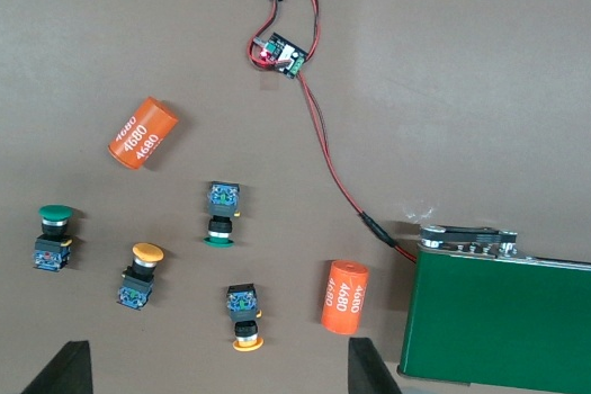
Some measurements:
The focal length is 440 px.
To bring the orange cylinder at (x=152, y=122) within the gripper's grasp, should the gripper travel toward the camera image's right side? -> no
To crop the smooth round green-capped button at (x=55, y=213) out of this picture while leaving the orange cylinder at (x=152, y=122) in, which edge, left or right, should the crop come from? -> left
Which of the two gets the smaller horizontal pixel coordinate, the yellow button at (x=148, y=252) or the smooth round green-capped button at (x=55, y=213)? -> the smooth round green-capped button
